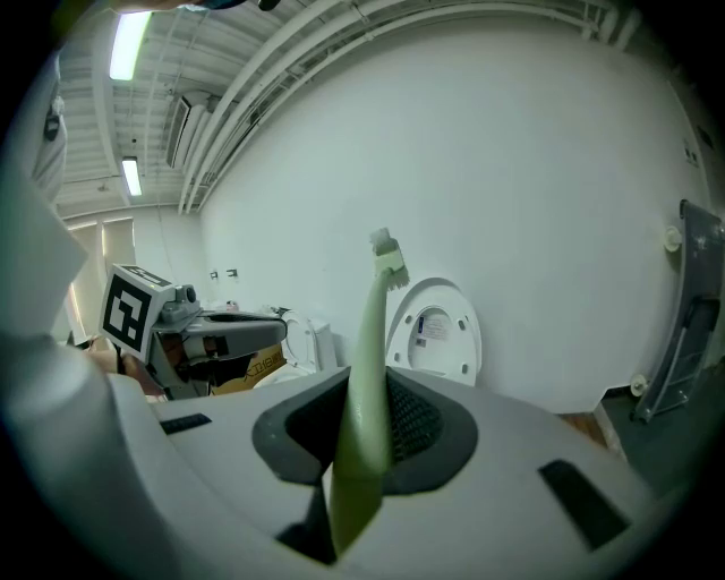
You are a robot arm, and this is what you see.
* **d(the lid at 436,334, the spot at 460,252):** 390 millimeters
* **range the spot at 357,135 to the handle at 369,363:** 1192 millimeters
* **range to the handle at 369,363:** 93 millimeters
